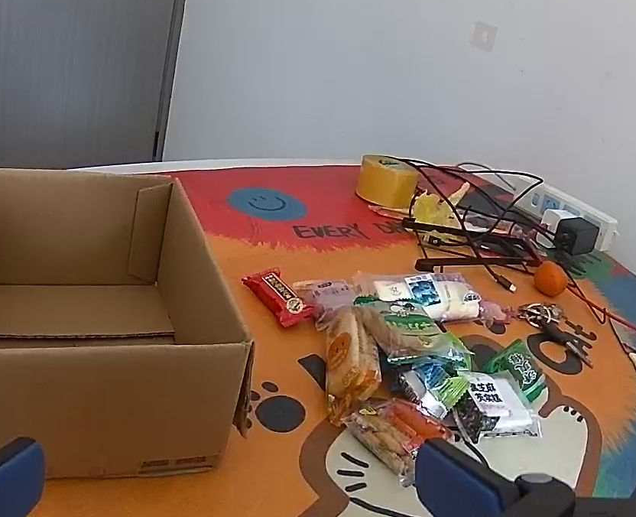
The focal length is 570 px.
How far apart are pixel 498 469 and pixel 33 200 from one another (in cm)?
38.7

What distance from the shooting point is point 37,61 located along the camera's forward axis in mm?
1740

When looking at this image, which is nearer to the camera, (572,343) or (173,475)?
(173,475)

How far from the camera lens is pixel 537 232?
2.539 ft

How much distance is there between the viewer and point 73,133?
77.34 inches

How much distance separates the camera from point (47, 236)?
0.391 metres

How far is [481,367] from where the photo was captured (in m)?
0.479

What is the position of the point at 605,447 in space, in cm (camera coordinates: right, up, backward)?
(25.4, -15.4, -42.6)

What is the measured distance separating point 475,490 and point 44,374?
19.2cm

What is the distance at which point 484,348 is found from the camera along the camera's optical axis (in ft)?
1.672

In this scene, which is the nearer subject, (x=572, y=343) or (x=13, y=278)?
(x=13, y=278)

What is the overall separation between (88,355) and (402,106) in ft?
3.648

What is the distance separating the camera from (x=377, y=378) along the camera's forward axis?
1.198ft

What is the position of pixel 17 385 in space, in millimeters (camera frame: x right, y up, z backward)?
(-131, -55, -220)

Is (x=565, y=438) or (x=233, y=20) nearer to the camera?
(x=565, y=438)

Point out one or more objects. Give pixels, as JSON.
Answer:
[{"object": "open cardboard box", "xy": [84, 346]}]

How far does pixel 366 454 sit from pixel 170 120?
2.010 meters

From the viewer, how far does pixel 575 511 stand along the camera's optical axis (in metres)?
0.086
